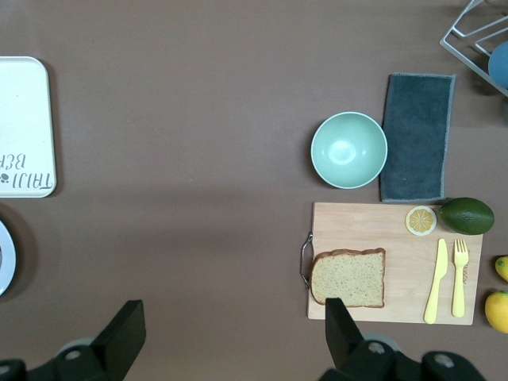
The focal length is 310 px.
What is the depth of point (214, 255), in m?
0.612
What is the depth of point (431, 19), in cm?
55.5
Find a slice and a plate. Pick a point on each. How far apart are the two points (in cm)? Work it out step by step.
Slice: pixel (350, 275), depth: about 58.3 cm
Plate: pixel (8, 252), depth: about 59.3 cm
Offset across the image: about 66.4 cm
Depth offset = 59.3 - 58.3 = 1.0 cm
Distance = sqrt(offset across the image^2 + depth offset^2) = sqrt(66.4^2 + 1.0^2) = 66.4 cm
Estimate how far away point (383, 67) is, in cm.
56.6
